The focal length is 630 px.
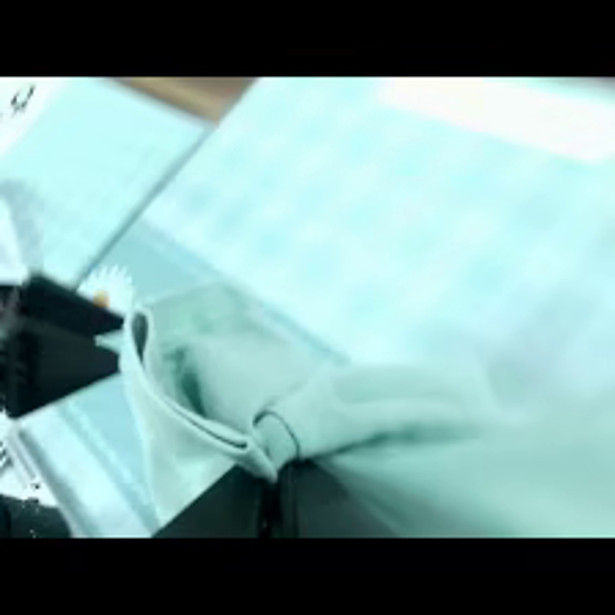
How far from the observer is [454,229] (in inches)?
24.31

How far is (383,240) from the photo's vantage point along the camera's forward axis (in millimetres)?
653

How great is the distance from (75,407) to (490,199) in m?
0.524

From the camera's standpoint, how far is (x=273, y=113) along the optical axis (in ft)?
2.744

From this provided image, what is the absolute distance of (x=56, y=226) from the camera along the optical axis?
95.9 centimetres

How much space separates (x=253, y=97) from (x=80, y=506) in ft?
1.911

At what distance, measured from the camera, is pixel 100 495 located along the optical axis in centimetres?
68.4

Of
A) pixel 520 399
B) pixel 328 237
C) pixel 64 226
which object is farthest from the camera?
pixel 64 226

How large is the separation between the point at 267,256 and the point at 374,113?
213 millimetres

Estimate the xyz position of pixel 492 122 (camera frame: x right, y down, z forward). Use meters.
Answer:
(0.235, -0.228, 0.656)

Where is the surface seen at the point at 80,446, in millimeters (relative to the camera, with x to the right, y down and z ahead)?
(-216, 122, 731)

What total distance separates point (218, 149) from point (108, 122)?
281mm

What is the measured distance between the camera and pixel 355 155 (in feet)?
2.382

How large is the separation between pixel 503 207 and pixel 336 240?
0.172 metres

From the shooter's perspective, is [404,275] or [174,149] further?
[174,149]

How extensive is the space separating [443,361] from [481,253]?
0.376 ft

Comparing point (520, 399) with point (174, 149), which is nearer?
point (520, 399)

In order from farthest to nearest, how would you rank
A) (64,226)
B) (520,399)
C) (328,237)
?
(64,226) > (328,237) > (520,399)

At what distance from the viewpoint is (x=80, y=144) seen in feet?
3.419

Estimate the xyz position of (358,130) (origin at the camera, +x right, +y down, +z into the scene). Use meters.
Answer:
(0.108, -0.249, 0.743)

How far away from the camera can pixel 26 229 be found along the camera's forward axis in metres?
0.998

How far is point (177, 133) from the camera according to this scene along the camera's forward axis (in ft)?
3.037
